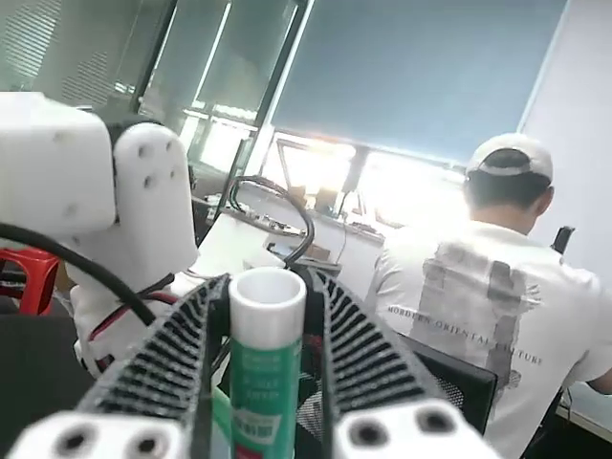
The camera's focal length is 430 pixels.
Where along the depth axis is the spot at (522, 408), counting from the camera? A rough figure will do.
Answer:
0.7 m.
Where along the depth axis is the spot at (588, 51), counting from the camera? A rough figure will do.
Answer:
1.6 m.
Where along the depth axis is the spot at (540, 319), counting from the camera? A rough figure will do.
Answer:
0.7 m.
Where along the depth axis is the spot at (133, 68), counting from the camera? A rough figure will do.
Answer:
2.7 m.
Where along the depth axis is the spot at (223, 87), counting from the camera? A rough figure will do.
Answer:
2.9 m.
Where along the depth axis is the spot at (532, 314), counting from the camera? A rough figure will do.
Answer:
0.7 m.
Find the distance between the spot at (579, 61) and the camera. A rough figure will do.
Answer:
1.6 m.
